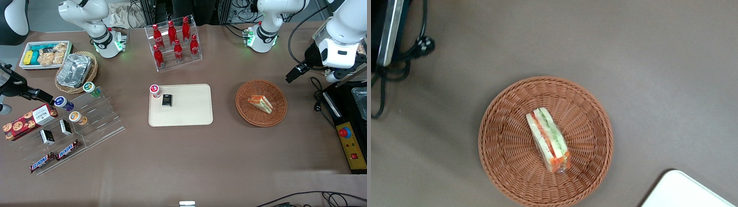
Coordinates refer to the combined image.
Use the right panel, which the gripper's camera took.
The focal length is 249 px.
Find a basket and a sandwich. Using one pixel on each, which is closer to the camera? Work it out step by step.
Basket: pixel (509, 179), depth ≈ 57.0 cm
Sandwich: pixel (548, 140), depth ≈ 48.9 cm
Compare the depths: 48.9 < 57.0
Answer: sandwich
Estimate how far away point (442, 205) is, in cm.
61.1
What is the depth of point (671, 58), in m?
0.568
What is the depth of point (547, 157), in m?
0.465
